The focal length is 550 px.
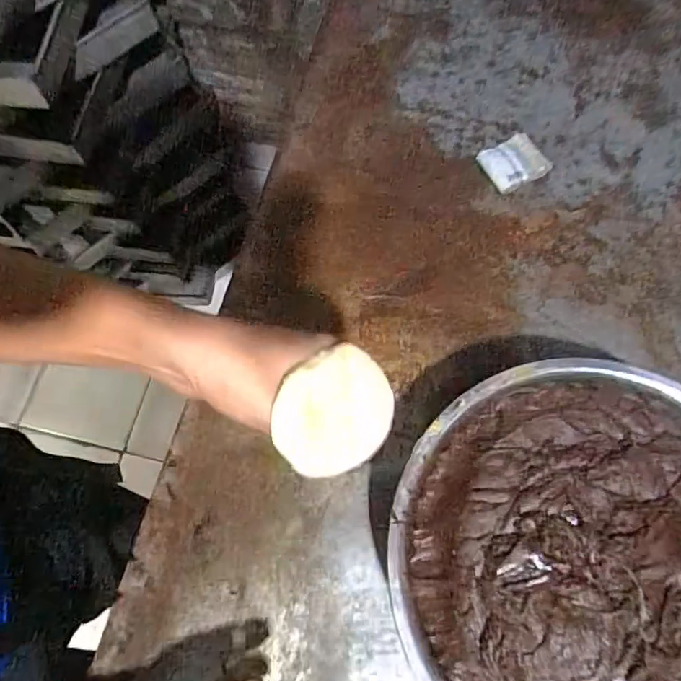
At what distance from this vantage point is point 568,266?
702 mm

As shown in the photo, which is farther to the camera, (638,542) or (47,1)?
(47,1)

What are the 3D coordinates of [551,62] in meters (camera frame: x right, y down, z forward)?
(0.324, -0.427, 0.838)

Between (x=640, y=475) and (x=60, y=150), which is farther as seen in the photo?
(x=60, y=150)

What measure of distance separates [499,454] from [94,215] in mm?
877

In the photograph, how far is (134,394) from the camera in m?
1.474

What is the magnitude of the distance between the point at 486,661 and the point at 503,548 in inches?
3.61

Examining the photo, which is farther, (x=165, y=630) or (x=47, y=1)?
(x=47, y=1)

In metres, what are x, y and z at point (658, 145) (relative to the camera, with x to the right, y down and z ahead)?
(0.450, -0.276, 0.774)

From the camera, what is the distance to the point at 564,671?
448 millimetres

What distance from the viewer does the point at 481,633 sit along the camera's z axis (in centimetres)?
46.6

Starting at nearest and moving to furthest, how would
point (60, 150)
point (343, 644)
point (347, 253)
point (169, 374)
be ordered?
point (169, 374)
point (343, 644)
point (347, 253)
point (60, 150)

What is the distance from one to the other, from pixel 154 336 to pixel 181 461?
1.161ft

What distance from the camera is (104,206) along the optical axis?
1.031 metres

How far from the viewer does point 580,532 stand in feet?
1.582

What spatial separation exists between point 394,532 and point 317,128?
0.581 meters

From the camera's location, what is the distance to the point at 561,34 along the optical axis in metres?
0.859

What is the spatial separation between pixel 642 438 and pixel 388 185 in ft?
1.472

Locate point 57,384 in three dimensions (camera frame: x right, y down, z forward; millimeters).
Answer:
(-751, 118, 1448)

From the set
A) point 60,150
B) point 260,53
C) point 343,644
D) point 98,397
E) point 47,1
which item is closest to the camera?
point 343,644

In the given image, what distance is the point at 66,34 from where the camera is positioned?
2.830 feet

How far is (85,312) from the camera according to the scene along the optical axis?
0.311 meters

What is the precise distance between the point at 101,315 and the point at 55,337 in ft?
0.111
